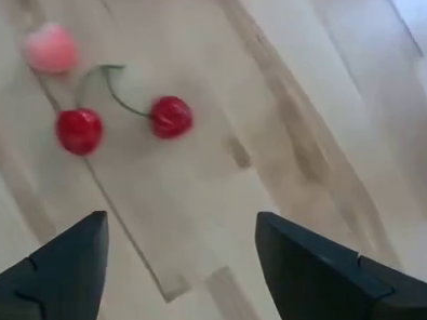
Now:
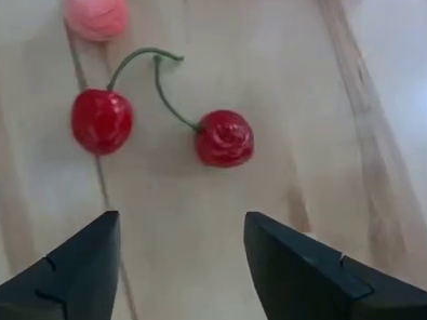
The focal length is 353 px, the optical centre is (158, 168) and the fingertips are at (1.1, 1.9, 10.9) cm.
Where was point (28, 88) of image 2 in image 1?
[17, 121]
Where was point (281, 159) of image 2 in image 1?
[216, 118]
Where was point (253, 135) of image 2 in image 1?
[190, 108]
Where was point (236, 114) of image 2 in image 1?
[173, 97]
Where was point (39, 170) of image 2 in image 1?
[45, 179]
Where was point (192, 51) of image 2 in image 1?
[130, 57]
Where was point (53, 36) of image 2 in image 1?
[23, 78]
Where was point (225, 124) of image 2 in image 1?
[168, 107]
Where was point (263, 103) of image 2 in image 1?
[193, 79]
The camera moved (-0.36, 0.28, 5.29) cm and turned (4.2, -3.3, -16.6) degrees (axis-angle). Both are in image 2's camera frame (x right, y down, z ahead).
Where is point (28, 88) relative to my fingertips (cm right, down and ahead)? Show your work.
Same point in image 1: (17, 121)
Lens distortion: small
Corrected for the turn = (17, 121) rotated by (-4.2, 3.3, 16.6) degrees = (56, 113)
Parallax in x = 56 - 28 = 28 px
Pixels from centre = 56 - 158 = -102 px
Depth = (focal length * move right - pixels from centre * move ahead) / parallax = (353 * (-0.36) - (-102) * 5.29) / 28 = (-127.08 - (-539.58)) / 28 = 412.5 / 28 = 14.7 cm
Right of the camera = (x - centre x) * depth / focal length = (28 - 158) * 14.7 / 353 = -5.4 cm
Down from the camera = (y - centre y) * depth / focal length = (88 - 168) * 14.7 / 353 = -3.3 cm
From the fingertips = (right, down, depth) - fingertips = (-5.4, -3.3, 14.7) - (1.1, 1.9, 10.9) = (-6.5, -5.2, 3.8) cm
Would the fingertips close on that exact spot? no
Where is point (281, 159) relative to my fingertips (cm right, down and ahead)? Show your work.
Same point in image 1: (216, 118)
Lens distortion: small
Corrected for the turn = (216, 118) rotated by (-4.2, 3.3, 16.6) degrees = (245, 165)
Parallax in x = 245 - 281 = -36 px
Pixels from centre = 245 - 158 = 87 px
Depth = (focal length * move right - pixels from centre * move ahead) / parallax = (353 * (-0.36) - 87 * 5.29) / (-36) = (-127.08 - 460.23) / (-36) = -587.31 / (-36) = 16.3 cm
Right of the camera = (x - centre x) * depth / focal length = (281 - 158) * 16.3 / 353 = 5.7 cm
Down from the camera = (y - centre y) * depth / focal length = (159 - 168) * 16.3 / 353 = -0.4 cm
From the fingertips = (right, down, depth) - fingertips = (5.7, -0.4, 16.3) - (1.1, 1.9, 10.9) = (4.6, -2.3, 5.4) cm
Would the fingertips close on that exact spot? no
